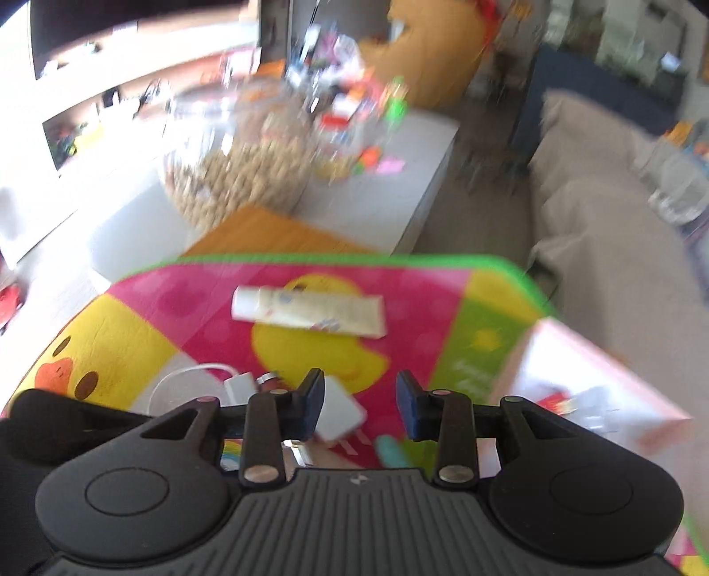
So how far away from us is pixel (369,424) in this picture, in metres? 0.236 m
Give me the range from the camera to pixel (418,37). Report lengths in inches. 50.9 in
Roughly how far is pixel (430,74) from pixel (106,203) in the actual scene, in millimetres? 1923 mm
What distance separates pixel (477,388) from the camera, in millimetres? 262 mm
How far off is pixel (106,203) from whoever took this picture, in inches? 52.7 in
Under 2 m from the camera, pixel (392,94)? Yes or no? yes
